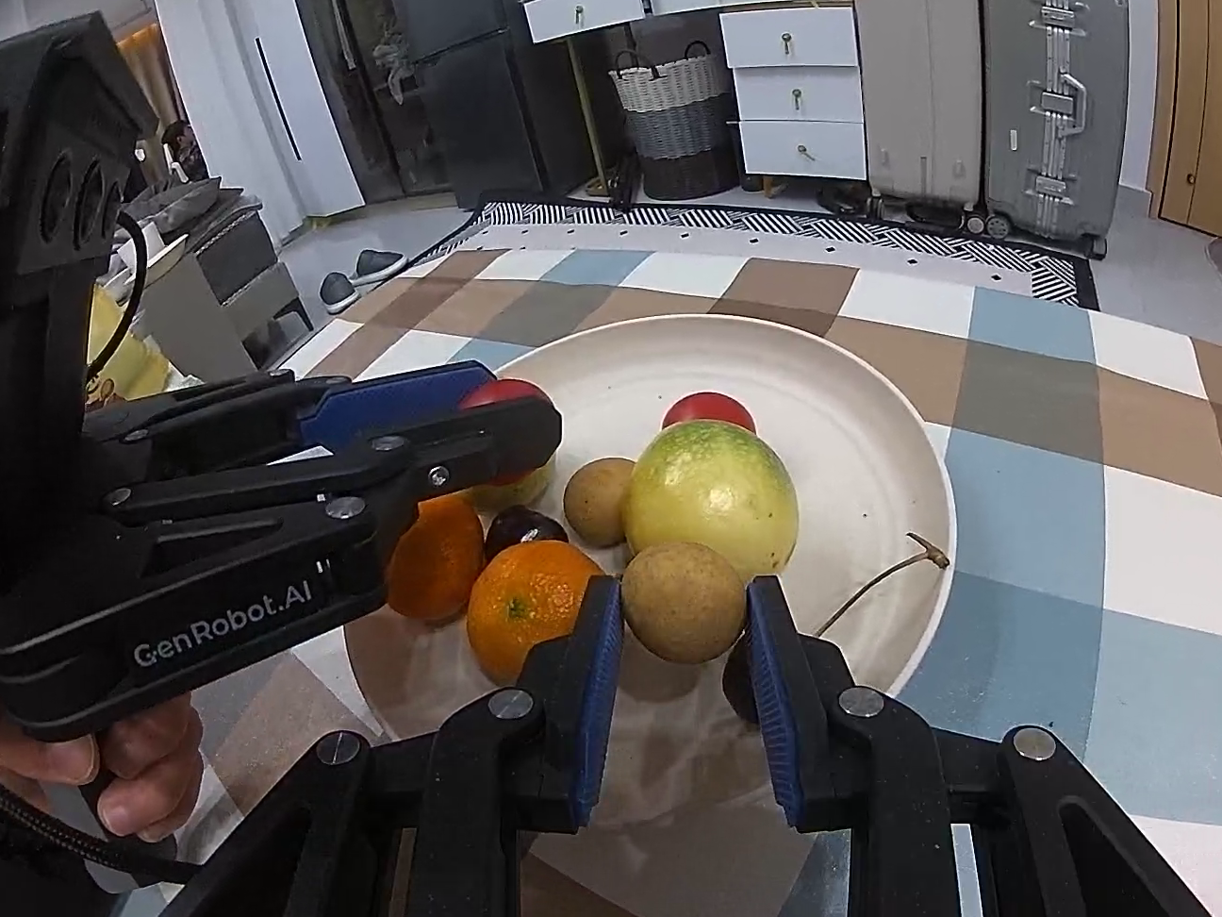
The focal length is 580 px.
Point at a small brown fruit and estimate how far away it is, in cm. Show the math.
Location: (684, 601)
Edges: (683, 543), (683, 663)
Size in pixels = 663 − 543 = 120 px
True size ≈ 2.7 cm
Distance = focal length × true size ÷ size in pixels = 580 × 2.7 ÷ 120 = 13.1 cm
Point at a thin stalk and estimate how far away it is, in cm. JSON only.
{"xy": [882, 580], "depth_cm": 18.1}
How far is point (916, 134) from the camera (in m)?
1.437
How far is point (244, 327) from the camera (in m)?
1.458
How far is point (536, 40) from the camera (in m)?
1.662
